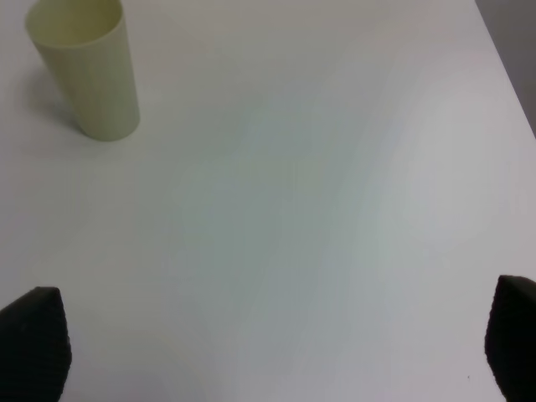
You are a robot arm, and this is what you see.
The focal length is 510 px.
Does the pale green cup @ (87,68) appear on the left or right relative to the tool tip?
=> left
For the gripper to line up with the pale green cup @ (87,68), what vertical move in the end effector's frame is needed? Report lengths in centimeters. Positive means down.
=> -1.8
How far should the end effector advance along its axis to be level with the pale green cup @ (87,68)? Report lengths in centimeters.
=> 29.3
